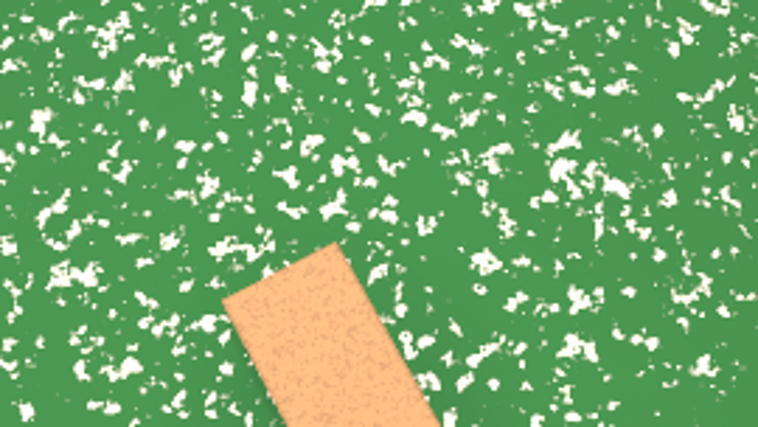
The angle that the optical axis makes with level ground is 69 deg.
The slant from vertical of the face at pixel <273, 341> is 90 deg.
